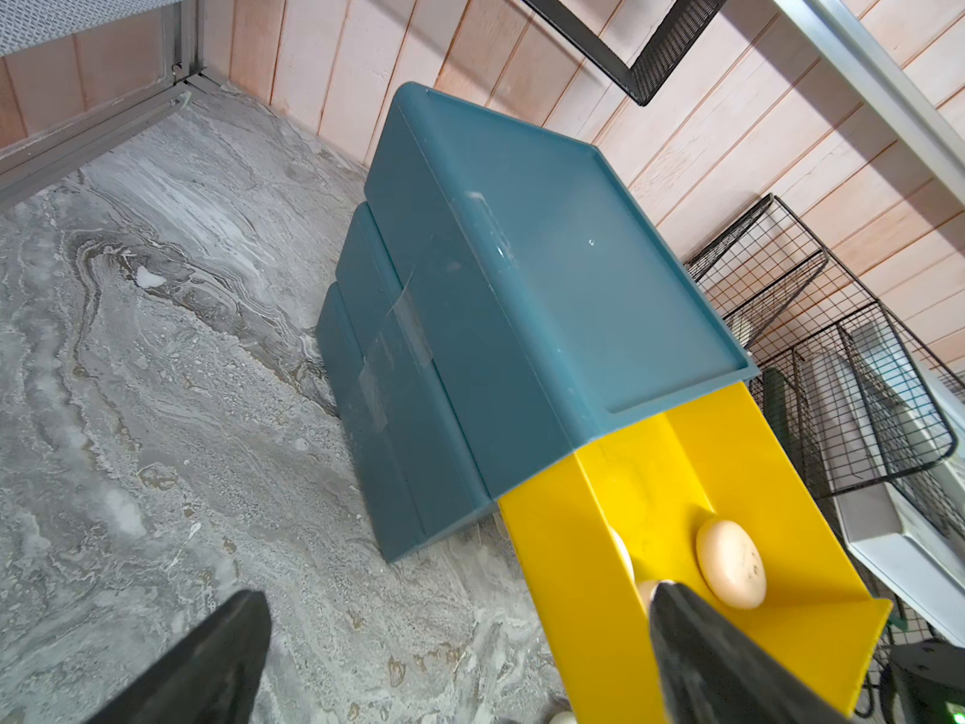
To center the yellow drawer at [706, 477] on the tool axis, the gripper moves 174mm to the right and 104mm down.
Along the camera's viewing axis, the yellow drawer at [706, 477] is 286mm out.
